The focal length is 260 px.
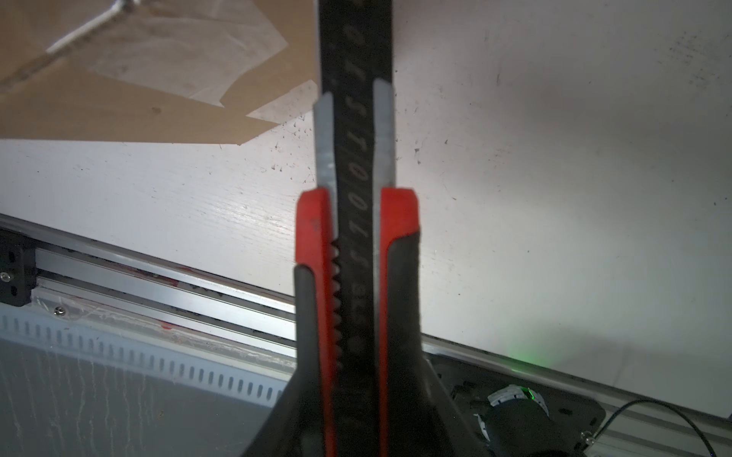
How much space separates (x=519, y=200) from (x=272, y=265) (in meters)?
0.24

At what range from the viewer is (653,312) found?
0.836 ft

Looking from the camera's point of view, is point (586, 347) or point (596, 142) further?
point (586, 347)

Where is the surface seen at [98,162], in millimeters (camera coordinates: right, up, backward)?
(-239, 53, -230)

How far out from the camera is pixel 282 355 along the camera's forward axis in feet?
0.91

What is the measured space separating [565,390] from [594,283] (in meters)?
0.12

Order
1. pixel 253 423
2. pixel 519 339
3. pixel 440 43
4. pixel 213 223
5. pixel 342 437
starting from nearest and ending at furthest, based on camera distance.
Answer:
pixel 342 437 → pixel 440 43 → pixel 213 223 → pixel 519 339 → pixel 253 423

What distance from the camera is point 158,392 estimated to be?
0.953 ft

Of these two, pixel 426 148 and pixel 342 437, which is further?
pixel 426 148

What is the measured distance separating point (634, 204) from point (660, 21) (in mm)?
133

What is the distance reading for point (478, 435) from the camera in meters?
0.28

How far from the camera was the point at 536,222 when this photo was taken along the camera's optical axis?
235mm

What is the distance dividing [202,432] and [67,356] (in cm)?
16.6

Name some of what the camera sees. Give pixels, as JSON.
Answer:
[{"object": "cutter", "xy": [357, 257]}]

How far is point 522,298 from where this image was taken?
254 millimetres

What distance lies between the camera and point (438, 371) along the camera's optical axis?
0.879 feet

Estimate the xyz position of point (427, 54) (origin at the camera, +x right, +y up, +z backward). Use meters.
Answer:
(0.049, 0.126, -0.203)

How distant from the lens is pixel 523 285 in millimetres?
251
